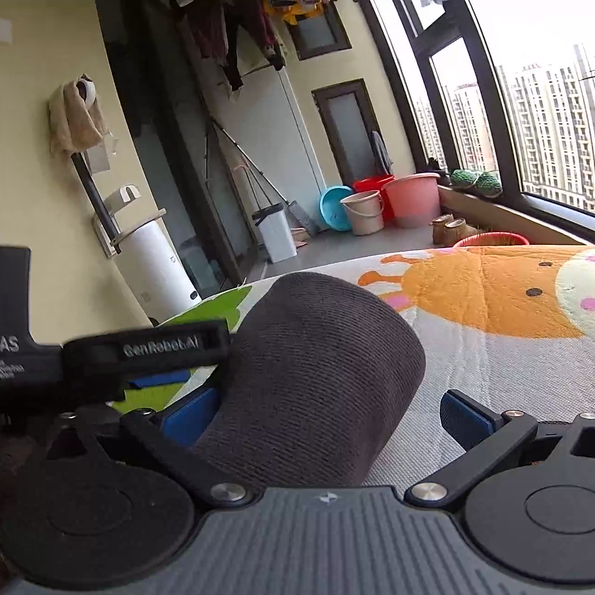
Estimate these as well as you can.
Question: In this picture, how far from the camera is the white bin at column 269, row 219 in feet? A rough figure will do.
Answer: Along the camera's viewing axis, the white bin at column 269, row 219 is 8 feet out.

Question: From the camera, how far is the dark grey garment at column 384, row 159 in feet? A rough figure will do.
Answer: The depth of the dark grey garment at column 384, row 159 is 8 feet.

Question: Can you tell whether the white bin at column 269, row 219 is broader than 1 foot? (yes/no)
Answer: no

